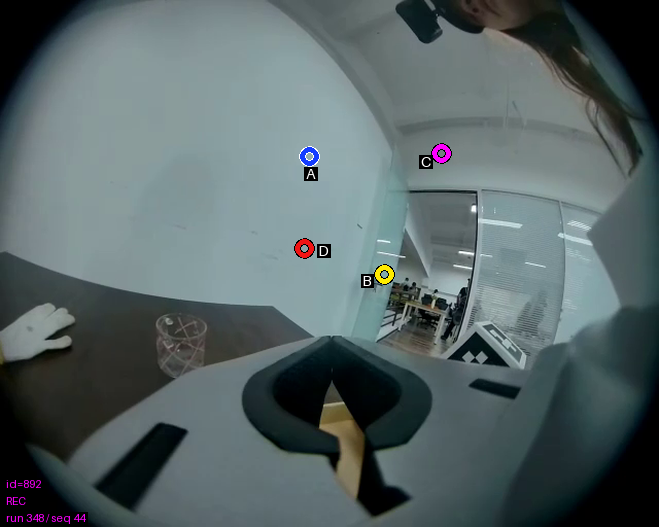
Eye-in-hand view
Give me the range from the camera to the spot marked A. Roughly 0.79 meters from the viewpoint.
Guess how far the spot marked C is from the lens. Roughly 1.94 meters.
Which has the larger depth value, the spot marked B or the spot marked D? It's the spot marked B.
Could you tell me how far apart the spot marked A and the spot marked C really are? Best guess: 2.56 meters.
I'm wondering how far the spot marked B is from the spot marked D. About 1.11 meters apart.
